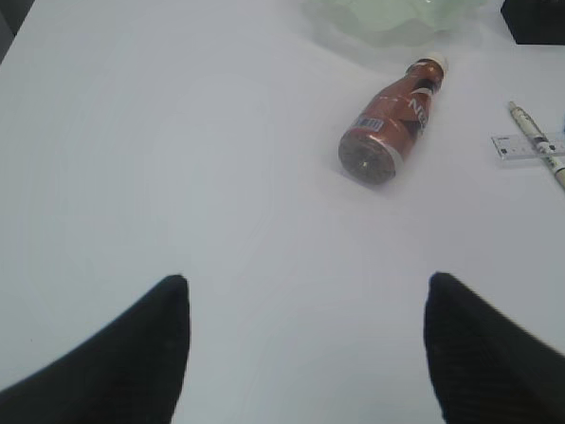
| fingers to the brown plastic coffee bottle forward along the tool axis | 27.4 cm |
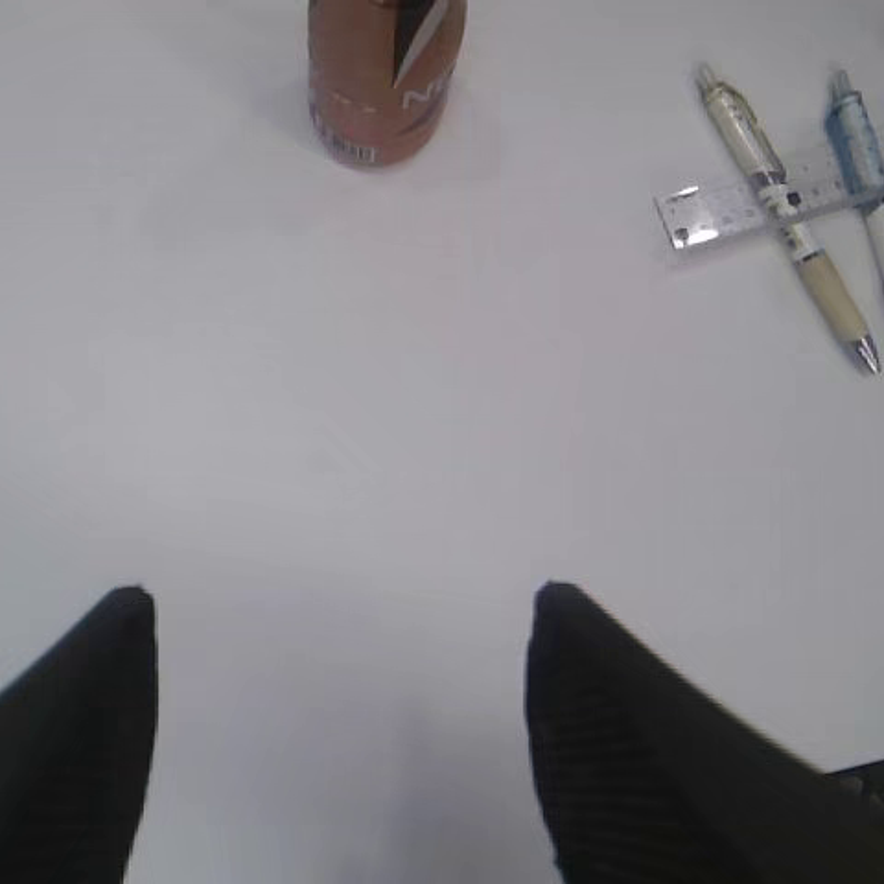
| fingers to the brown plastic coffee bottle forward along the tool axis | 22.6 cm |
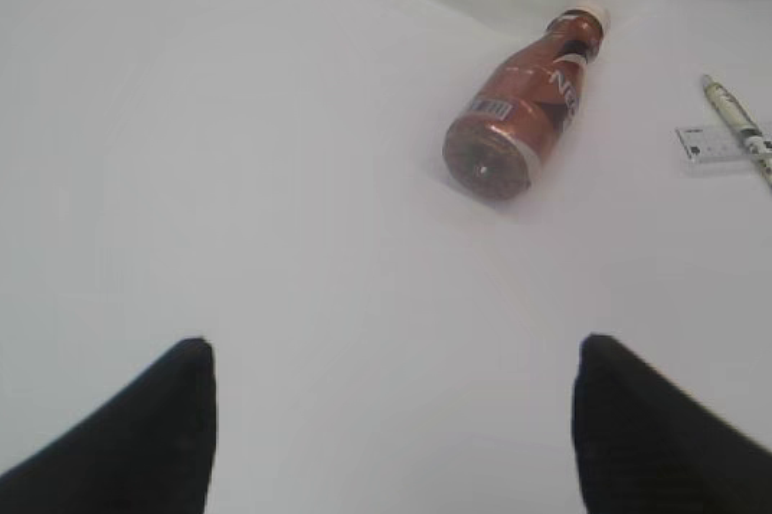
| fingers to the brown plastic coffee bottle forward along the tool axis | 27.0 cm |
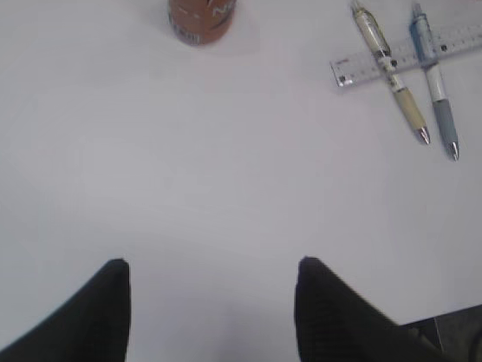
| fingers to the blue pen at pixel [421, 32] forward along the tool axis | 31.3 cm |
